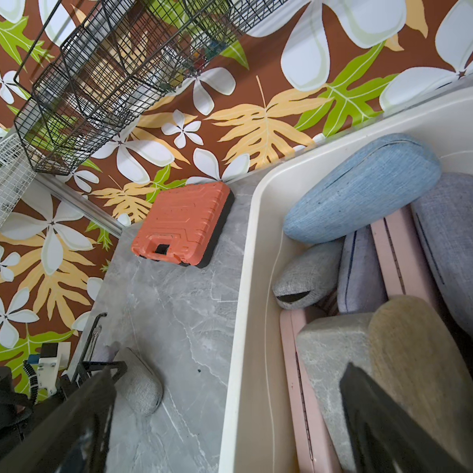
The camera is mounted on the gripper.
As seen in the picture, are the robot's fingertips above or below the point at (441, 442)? The robot's fingertips appear above the point at (441, 442) in the picture.
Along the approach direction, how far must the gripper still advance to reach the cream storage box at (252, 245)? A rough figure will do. 18 centimetres in the pointing direction.
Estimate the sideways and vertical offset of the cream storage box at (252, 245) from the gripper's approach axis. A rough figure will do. You'd move 3 centimetres to the right and 4 centimetres down.
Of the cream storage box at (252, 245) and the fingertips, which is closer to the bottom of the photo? The fingertips are closer to the bottom edge than the cream storage box at (252, 245).
